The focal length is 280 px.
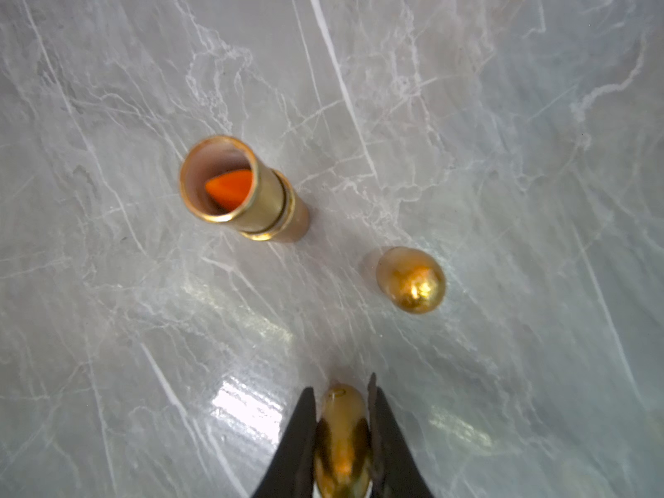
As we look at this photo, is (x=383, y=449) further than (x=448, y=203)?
No

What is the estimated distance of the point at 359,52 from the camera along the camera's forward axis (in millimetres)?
113

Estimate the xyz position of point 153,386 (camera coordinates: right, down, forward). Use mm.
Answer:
(-72, 52, 117)

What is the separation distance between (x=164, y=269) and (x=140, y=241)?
1.5 cm

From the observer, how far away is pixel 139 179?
12.0 cm

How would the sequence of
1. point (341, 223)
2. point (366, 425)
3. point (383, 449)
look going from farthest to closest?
1. point (341, 223)
2. point (366, 425)
3. point (383, 449)

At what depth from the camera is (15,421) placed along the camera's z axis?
0.12 m

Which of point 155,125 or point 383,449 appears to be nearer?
point 383,449

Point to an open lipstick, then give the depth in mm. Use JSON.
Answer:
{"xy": [238, 189], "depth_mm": 57}

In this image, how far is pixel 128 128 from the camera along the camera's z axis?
121mm

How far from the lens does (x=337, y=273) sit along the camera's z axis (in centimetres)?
11.1

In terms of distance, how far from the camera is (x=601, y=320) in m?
0.10

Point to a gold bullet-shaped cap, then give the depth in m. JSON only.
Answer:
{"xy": [342, 434], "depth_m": 0.082}

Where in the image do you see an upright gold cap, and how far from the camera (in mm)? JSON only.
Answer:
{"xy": [412, 281], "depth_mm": 73}

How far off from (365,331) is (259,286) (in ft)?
0.15

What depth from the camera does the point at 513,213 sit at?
10.6 cm

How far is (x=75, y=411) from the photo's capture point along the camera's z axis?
120mm

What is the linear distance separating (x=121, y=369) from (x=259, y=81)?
0.405 ft

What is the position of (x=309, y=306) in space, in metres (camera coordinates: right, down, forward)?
(-0.009, 0.021, 0.112)

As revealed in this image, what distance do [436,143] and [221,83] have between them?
92mm
